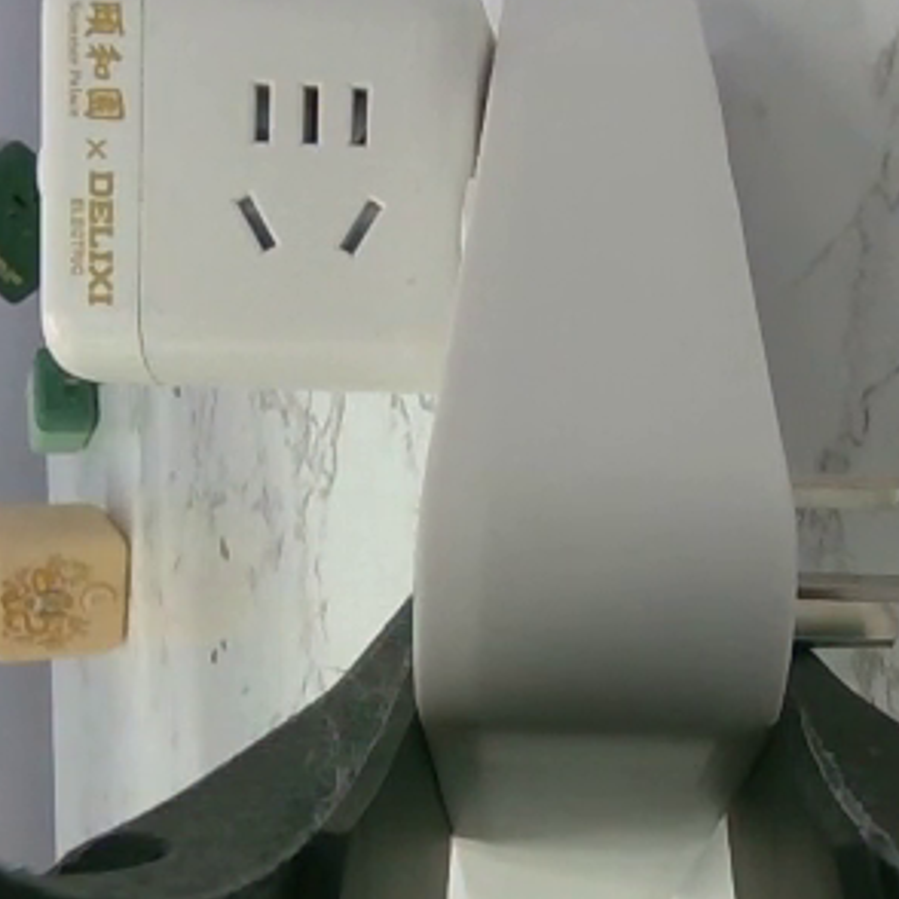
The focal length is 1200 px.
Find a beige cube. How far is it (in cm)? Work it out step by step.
Pixel: (53, 561)
Endpoints: (50, 506), (50, 655)
Apparent span = 655 - 506 = 149 px
Actual span: about 6.7 cm
Depth = focal length * actual span / apparent span = 1200 * 6.7 / 149 = 54.0 cm
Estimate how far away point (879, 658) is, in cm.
16.9
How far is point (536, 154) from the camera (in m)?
0.140
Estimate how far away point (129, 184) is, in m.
0.156
